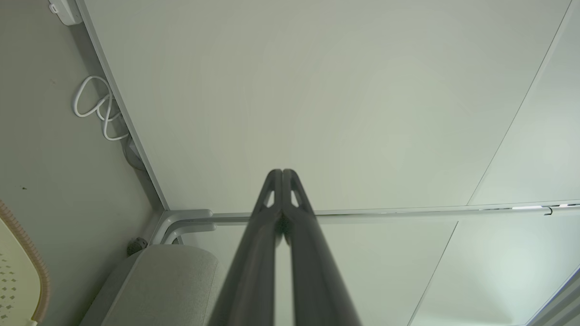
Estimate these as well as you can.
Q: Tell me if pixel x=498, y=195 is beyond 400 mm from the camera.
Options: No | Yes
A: Yes
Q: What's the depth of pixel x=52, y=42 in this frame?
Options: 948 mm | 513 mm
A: 513 mm
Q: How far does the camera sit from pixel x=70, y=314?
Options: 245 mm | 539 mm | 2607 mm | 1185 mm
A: 539 mm
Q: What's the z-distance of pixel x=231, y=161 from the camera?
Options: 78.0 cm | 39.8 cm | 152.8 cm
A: 78.0 cm
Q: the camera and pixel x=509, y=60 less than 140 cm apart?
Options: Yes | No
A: Yes
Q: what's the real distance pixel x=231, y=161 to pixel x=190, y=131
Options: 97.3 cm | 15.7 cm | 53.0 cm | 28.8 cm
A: 15.7 cm
